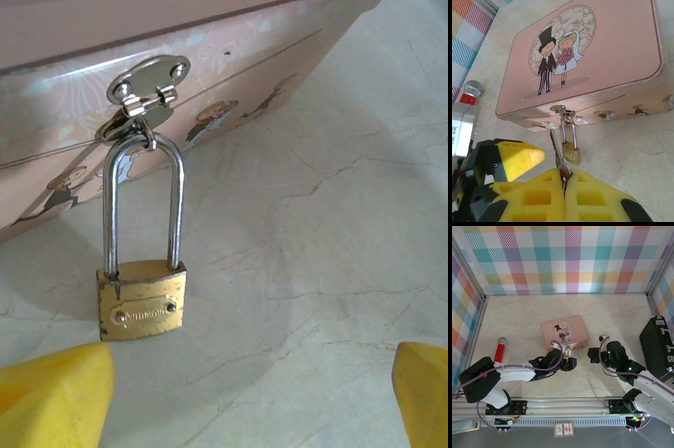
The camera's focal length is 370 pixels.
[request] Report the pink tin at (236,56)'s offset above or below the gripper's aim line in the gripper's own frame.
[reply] Roughly 2.7 inches up.
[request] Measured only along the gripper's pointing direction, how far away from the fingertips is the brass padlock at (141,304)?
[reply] Something like 1.3 inches.
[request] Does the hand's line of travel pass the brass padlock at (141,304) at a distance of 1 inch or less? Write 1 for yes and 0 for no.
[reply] 0
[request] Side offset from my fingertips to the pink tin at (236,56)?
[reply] I'd say 0.2 inches left.
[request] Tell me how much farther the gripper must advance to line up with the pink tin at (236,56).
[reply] The pink tin at (236,56): 2.2 inches.
